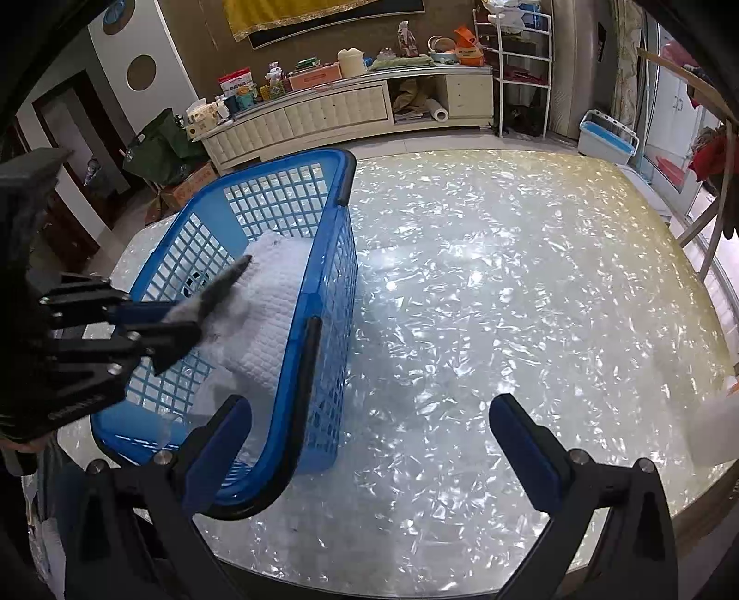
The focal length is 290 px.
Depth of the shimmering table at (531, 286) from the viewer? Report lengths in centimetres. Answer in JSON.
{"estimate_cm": 25.6}
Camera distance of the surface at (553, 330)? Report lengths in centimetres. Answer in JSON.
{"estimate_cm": 22.7}
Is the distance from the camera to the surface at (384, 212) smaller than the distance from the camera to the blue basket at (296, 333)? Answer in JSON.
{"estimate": false}
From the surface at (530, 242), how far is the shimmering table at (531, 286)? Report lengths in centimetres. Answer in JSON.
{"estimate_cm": 6.8}
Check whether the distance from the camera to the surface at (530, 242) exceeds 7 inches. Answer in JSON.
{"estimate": true}
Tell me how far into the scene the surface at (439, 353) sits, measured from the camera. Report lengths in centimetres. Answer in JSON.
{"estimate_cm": 23.7}
